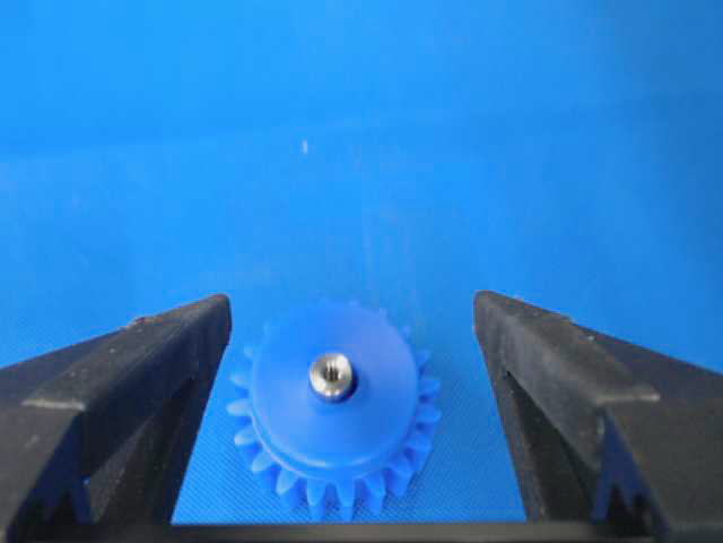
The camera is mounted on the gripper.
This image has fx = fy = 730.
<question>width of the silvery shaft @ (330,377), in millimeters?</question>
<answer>12 mm</answer>
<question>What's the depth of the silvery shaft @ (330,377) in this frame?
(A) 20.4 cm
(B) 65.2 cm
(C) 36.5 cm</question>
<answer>A</answer>
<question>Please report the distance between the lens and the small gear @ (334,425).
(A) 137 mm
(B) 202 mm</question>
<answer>B</answer>
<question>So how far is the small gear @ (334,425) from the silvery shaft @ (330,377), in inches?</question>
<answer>0.5 in</answer>
